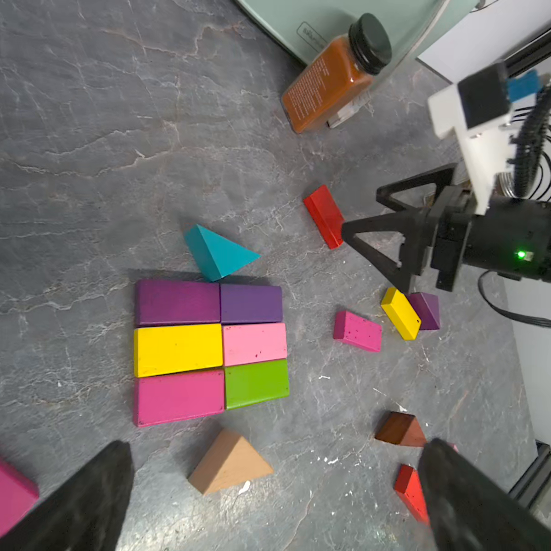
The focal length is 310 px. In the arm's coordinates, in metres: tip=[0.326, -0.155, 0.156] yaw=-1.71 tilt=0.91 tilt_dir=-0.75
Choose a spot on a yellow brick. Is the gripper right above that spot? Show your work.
Yellow brick: at (174, 349)
Where the gripper would land: (151, 402)
Gap right in the picture ≈ 0.013 m
Gap up in the picture ≈ 0.031 m
Picture right, in the arm's axes = (cos(yaw), sin(yaw)) = (cos(-1.71), sin(-1.71)) = (-0.139, -0.990)
Picture up, in the arm's axes = (-sin(yaw), cos(yaw)) = (0.990, -0.139)
Move = gap right × picture right + gap up × picture up = 0.013 × (-0.139, -0.990) + 0.031 × (0.990, -0.139) = (0.029, -0.017) m
Goal = tip + move = (0.326, -0.155) + (0.029, -0.017) = (0.355, -0.172) m
Length of the move = √(0.029² + (-0.017)²) = 0.034 m
Lined up (within 0.02 m)? 0.034 ≥ 0.02, so no
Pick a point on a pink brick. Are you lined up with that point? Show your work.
Pink brick: at (355, 329)
Where the gripper would land: (151, 402)
Gap right in the picture ≈ 0.203 m
Gap up in the picture ≈ 0.052 m
Picture right, in the arm's axes = (cos(yaw), sin(yaw)) = (cos(-1.71), sin(-1.71)) = (-0.139, -0.990)
Picture up, in the arm's axes = (-sin(yaw), cos(yaw)) = (0.990, -0.139)
Move = gap right × picture right + gap up × picture up = 0.203 × (-0.139, -0.990) + 0.052 × (0.990, -0.139) = (0.023, -0.208) m
Goal = tip + move = (0.326, -0.155) + (0.023, -0.208) = (0.349, -0.363) m
Length of the move = √(0.023² + (-0.208)²) = 0.209 m
Lined up (within 0.02 m)? 0.209 ≥ 0.02, so no
